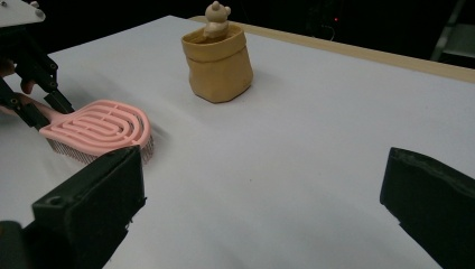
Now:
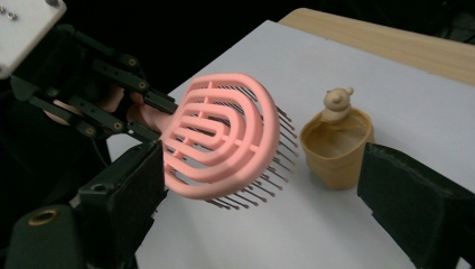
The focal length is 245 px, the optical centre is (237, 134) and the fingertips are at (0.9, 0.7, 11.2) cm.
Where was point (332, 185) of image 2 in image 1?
[213, 95]
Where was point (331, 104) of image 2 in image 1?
[210, 12]
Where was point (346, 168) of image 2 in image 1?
[223, 65]
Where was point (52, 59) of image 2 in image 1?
out of view
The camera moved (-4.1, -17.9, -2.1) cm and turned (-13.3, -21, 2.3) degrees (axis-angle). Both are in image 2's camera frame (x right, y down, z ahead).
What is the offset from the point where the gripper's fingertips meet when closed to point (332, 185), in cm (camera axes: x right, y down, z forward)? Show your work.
In image 1: (213, 95)
Lens distortion: small
With the camera's turn undone = (213, 95) rotated by (13.3, 21, -2.3) degrees = (303, 30)
Parallax in y = 30 − 185 = -155 px
Pixels from centre = 30 − 134 = -104 px
Depth = (focal length × move down − pixels from centre × move ahead) / parallax = (245 × (-17.9) − (-104) × (-2.1)) / (-155) = (-4385.5 − 218.4) / (-155) = -4603.9 / (-155) = 29.7 cm
Right of the camera = (x − centre x) × depth / focal length = (332 − 237) × 29.7 / 245 = 11.5 cm
Down from the camera = (y − centre y) × depth / focal length = (185 − 134) × 29.7 / 245 = 6.2 cm
From the fingertips = (right, down, depth) − fingertips = (11.5, 6.2, 29.7) − (0.9, 0.7, 11.2) = (10.6, 5.5, 18.5) cm
Is that point where the fingertips would close? no
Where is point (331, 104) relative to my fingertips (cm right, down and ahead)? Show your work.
In image 1: (210, 12)
Lens distortion: small
With the camera's turn undone = (210, 12) rotated by (13.3, 21, -2.3) degrees = (298, -75)
Parallax in y = -75 − 104 = -179 px
Pixels from centre = -75 − 134 = -209 px
Depth = (focal length × move down − pixels from centre × move ahead) / parallax = (245 × (-17.9) − (-209) × (-2.1)) / (-179) = (-4385.5 − 438.9) / (-179) = -4824.4 / (-179) = 27.0 cm
Right of the camera = (x − centre x) × depth / focal length = (331 − 237) × 27.0 / 245 = 10.4 cm
Down from the camera = (y − centre y) × depth / focal length = (104 − 134) × 27.0 / 245 = -3.3 cm
From the fingertips = (right, down, depth) − fingertips = (10.4, -3.3, 27.0) − (0.9, 0.7, 11.2) = (9.5, -4.0, 15.8) cm
Is that point where the fingertips would close? no
